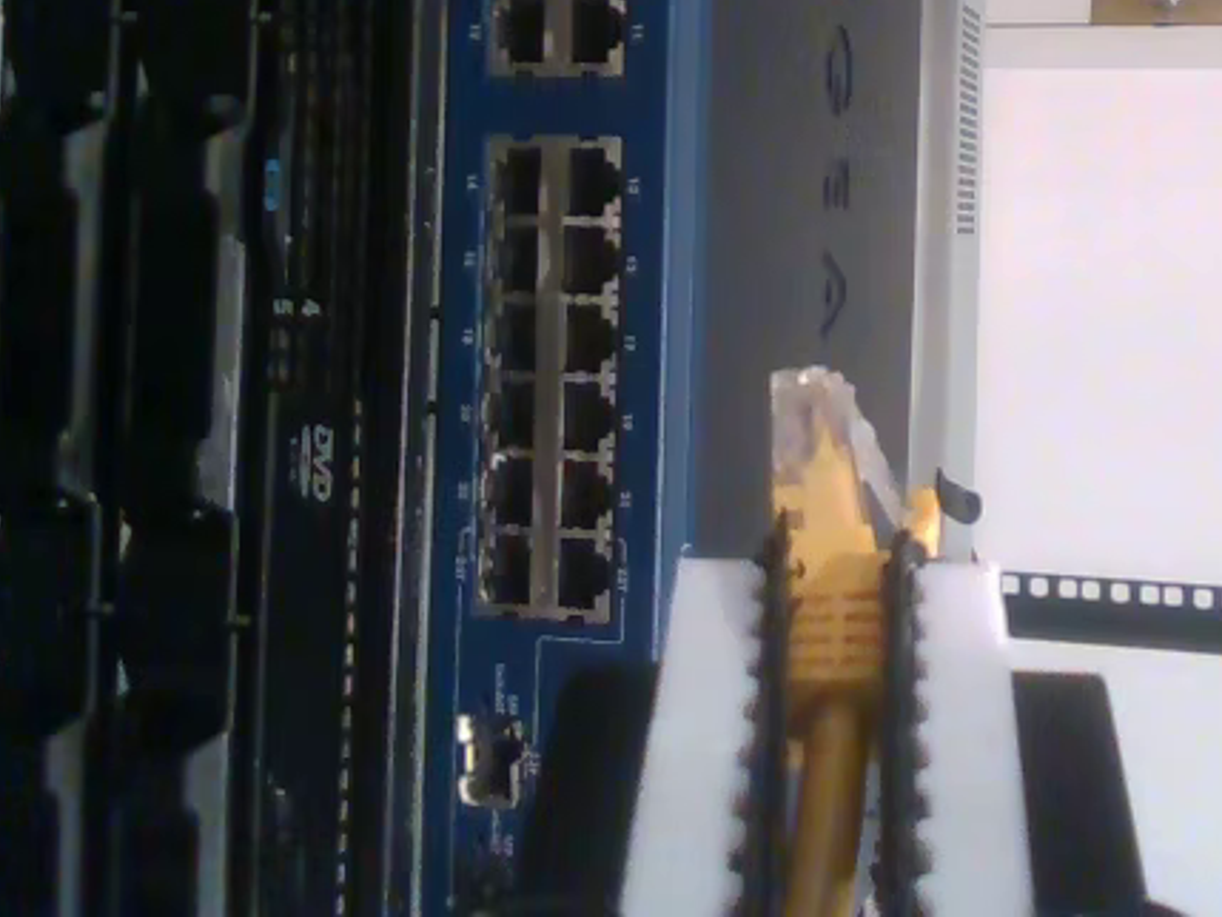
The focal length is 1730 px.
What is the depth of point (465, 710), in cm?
31.0
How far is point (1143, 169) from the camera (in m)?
1.07
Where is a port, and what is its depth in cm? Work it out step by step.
Location: (494, 747)
Edges: (491, 719), (491, 807)
Apparent size = 807 - 719 = 88 px
Real size: about 1.5 cm
Distance = focal length * real size / apparent size = 1730 * 1.5 / 88 = 29.5 cm
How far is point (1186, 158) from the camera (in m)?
1.06
